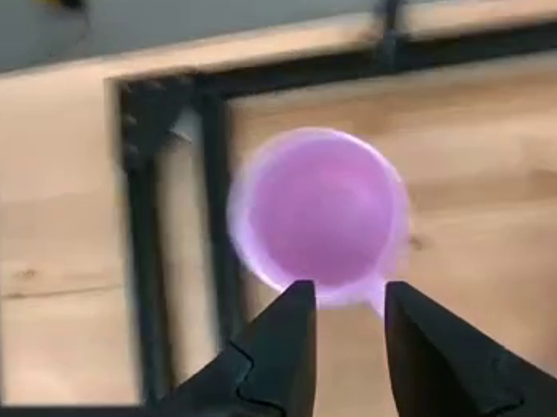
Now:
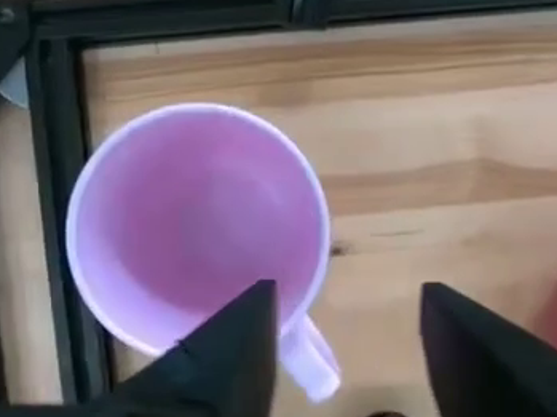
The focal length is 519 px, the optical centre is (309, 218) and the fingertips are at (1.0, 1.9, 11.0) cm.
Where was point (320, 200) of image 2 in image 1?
[404, 198]
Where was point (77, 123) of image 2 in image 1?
[226, 151]
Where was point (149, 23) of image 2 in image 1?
[276, 78]
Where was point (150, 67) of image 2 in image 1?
[277, 109]
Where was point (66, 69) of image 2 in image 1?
[218, 113]
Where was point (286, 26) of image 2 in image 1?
[374, 75]
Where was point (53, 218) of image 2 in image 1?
[209, 220]
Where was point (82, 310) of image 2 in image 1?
[230, 286]
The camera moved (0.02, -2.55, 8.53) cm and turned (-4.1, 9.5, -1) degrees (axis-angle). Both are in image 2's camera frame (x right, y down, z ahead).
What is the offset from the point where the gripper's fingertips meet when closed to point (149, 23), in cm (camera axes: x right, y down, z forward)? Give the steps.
Same point in image 1: (276, 78)
Lens distortion: small
Without the rotation = (276, 78) rotated by (4.1, -9.5, 1) degrees = (189, 32)
Parallax in x = 189 - 149 = 40 px
Pixels from centre = 189 - 309 = -120 px
Depth = (focal length * move right - pixels from centre * move ahead) / parallax = (519 * 0.02 - (-120) * 8.53) / 40 = (10.38 - (-1023.6)) / 40 = 1033.98 / 40 = 25.8 cm
Right of the camera = (x - centre x) * depth / focal length = (149 - 309) * 25.8 / 519 = -8.0 cm
Down from the camera = (y - centre y) * depth / focal length = (23 - 218) * 25.8 / 519 = -9.7 cm
From the fingertips = (right, down, depth) - fingertips = (-8.0, -9.7, 25.8) - (1.0, 1.9, 11.0) = (-9.0, -11.6, 14.8) cm
Is that point where the fingertips would close? no
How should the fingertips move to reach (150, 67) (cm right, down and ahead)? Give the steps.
Same point in image 1: (277, 109)
Lens distortion: small
Without the rotation = (277, 109) rotated by (4.1, -9.5, 1) degrees = (190, 65)
Parallax in x = 190 - 150 = 40 px
Pixels from centre = 190 - 309 = -119 px
Depth = (focal length * move right - pixels from centre * move ahead) / parallax = (519 * 0.02 - (-119) * 8.53) / 40 = (10.38 - (-1015.07)) / 40 = 1025.45 / 40 = 25.6 cm
Right of the camera = (x - centre x) * depth / focal length = (150 - 309) * 25.6 / 519 = -7.8 cm
Down from the camera = (y - centre y) * depth / focal length = (67 - 218) * 25.6 / 519 = -7.4 cm
From the fingertips = (right, down, depth) - fingertips = (-7.8, -7.4, 25.6) - (1.0, 1.9, 11.0) = (-8.8, -9.3, 14.6) cm
Is that point where the fingertips would close? no
